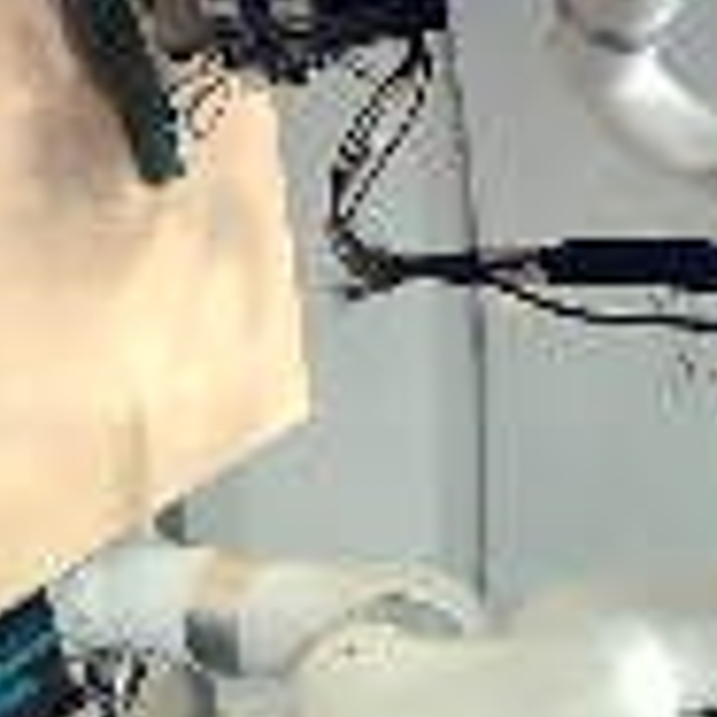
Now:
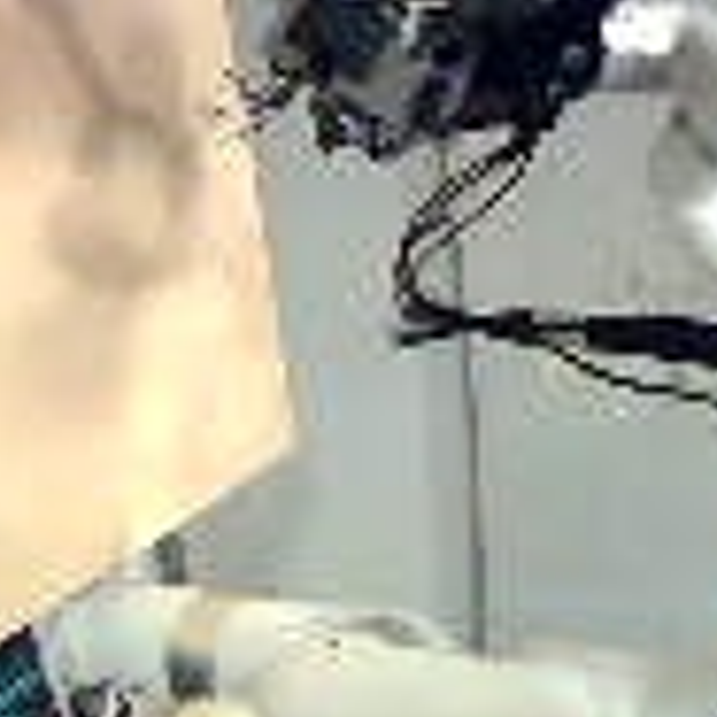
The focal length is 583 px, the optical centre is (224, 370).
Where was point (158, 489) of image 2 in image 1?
[168, 452]
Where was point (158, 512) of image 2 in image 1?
[169, 475]
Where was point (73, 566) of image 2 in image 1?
[84, 531]
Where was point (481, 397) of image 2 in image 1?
[490, 359]
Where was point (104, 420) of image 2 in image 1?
[112, 375]
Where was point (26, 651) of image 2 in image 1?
[41, 614]
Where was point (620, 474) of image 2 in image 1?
[629, 439]
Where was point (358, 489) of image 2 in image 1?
[364, 452]
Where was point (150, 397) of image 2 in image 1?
[159, 352]
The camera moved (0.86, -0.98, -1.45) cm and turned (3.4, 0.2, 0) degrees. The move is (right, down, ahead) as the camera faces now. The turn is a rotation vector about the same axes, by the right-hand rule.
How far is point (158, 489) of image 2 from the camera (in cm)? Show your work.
In image 1: (168, 452)
Lens distortion: small
Corrected for the turn = (168, 452) rotated by (-3.4, -0.2, 0) degrees = (165, 488)
Shift in x = 165 - 158 = 7 px, too small to triangulate
Depth by eye ≈ 54.6 cm
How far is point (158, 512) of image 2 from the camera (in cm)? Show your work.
In image 1: (169, 475)
Lens distortion: small
Corrected for the turn = (169, 475) rotated by (-3.4, -0.2, 0) degrees = (166, 511)
Shift in x = 166 - 158 = 8 px, too small to triangulate
Depth by eye ≈ 54.3 cm
